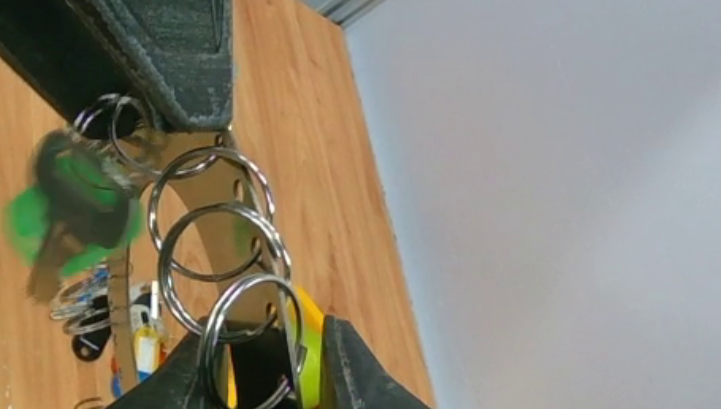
Query: Need to know if the spot at (x=523, y=392) is further from the camera than the spot at (x=18, y=338).
A) No
B) Yes
Result: B
Query: Depth-wise, the spot at (x=265, y=143) or the spot at (x=442, y=164): which comes first?
A) the spot at (x=265, y=143)
B) the spot at (x=442, y=164)
Result: A
Query: Can you tell how far the spot at (x=476, y=249) is from the camera?
A) 20.9 cm
B) 79.6 cm
C) 40.8 cm
D) 10.7 cm
Result: B
Query: So how far away from us is the spot at (x=300, y=54) in this picture?
A) 118.3 cm
B) 83.1 cm
Result: B
Query: How far is the spot at (x=522, y=122) from where the picture was taken?
A) 80.2 cm
B) 21.8 cm
C) 41.8 cm
Result: A
Query: Length of the straight line joining the spot at (x=265, y=143) and the spot at (x=300, y=54)?
A) 18.2 cm
B) 8.6 cm
C) 38.5 cm
Result: A
Query: Give an estimate of the distance between the spot at (x=442, y=164) and the spot at (x=523, y=392).
A) 61.5 cm
B) 28.3 cm
C) 13.0 cm
Result: B
Query: I'm wondering how far the spot at (x=18, y=338) is from the spot at (x=476, y=249).
A) 26.4 cm
B) 75.3 cm
C) 37.4 cm
D) 53.1 cm
Result: D
